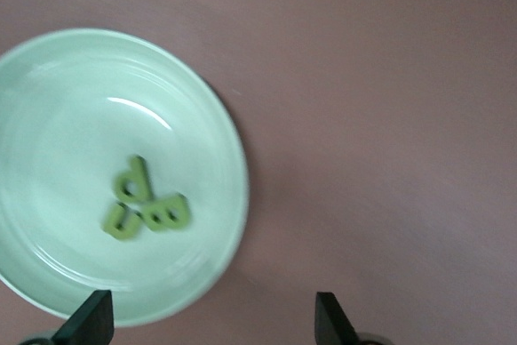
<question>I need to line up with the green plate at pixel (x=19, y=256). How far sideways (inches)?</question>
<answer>left 5.9</answer>
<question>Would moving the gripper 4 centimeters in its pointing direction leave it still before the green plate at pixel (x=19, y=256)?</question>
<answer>yes</answer>
